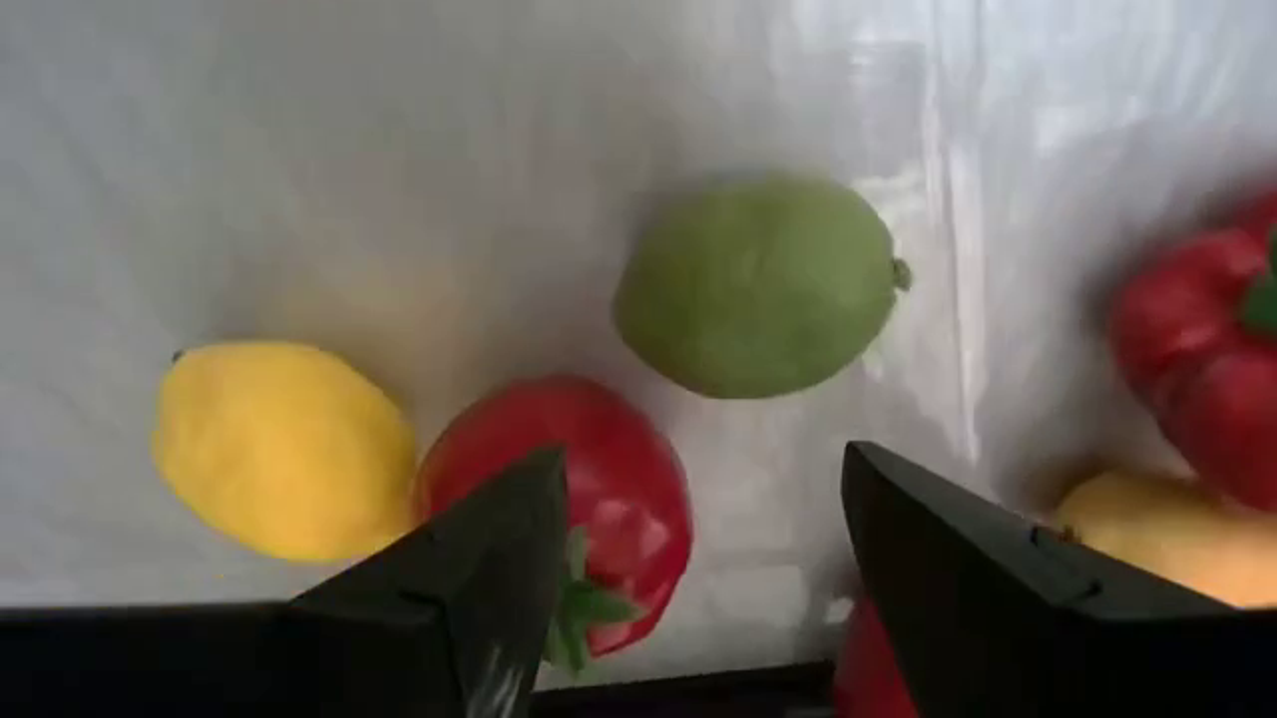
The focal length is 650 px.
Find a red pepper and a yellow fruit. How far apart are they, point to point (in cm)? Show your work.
Red pepper: pixel (627, 557), depth ≈ 14.1 cm
Yellow fruit: pixel (282, 441), depth ≈ 15.2 cm
Difference across the image ≈ 8.6 cm
Depth difference = 15.2 - 14.1 = 1.1 cm
Total distance = √(difference across the image² + depth difference²) = √(8.6² + 1.1²) = 8.7 cm
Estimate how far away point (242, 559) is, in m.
0.239
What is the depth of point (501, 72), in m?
0.147
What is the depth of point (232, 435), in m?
0.151
